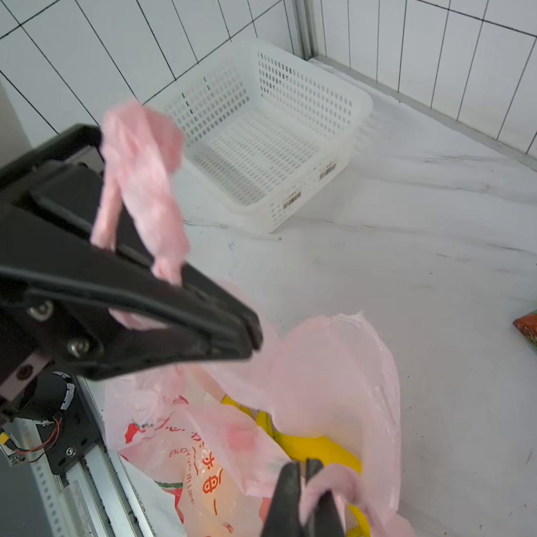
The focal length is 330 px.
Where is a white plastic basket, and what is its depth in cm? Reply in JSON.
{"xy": [269, 117], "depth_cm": 66.0}
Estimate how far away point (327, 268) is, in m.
0.496
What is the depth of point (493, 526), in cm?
33.3
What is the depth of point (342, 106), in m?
0.531
